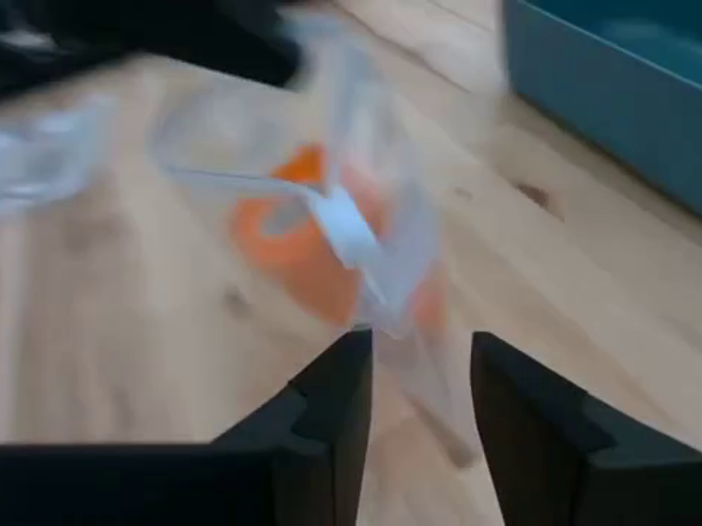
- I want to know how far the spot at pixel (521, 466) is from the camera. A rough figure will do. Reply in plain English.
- It's roughly 75mm from the lens.
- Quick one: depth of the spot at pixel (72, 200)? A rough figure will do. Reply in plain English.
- 356mm, roughly.
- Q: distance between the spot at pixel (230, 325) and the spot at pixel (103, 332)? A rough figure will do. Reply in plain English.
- I'd say 73mm.
